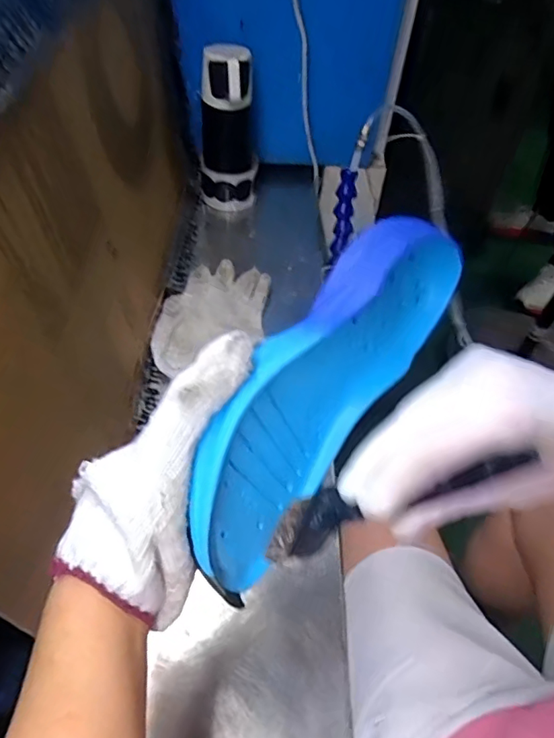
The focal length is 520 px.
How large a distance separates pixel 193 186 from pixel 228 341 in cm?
63.3

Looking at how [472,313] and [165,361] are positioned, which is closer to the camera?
[165,361]

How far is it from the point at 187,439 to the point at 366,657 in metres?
0.26

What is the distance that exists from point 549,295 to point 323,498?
1.72m

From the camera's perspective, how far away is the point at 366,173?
877mm

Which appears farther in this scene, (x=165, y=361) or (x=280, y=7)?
(x=280, y=7)

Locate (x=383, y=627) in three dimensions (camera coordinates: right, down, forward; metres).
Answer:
(0.082, 0.200, 0.404)

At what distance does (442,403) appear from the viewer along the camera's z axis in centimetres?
24.3

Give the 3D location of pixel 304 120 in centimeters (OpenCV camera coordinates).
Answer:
(4.2, -37.5, 79.0)

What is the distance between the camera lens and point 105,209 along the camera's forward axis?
469mm

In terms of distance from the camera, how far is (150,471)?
0.761 ft

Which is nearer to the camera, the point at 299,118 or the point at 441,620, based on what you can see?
the point at 441,620

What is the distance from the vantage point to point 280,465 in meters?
0.29

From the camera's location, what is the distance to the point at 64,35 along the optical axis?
365mm

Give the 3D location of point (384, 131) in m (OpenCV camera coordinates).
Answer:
(0.165, -0.363, 0.798)

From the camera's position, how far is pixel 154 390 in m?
0.56

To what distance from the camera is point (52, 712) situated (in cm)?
19.4

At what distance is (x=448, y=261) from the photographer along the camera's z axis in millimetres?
319

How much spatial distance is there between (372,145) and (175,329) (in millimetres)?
473

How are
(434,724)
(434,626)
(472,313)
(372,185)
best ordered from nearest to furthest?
(434,724), (434,626), (372,185), (472,313)

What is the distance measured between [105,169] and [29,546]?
12.78 inches

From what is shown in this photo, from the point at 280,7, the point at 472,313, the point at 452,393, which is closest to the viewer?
the point at 452,393

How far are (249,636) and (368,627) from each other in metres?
0.10
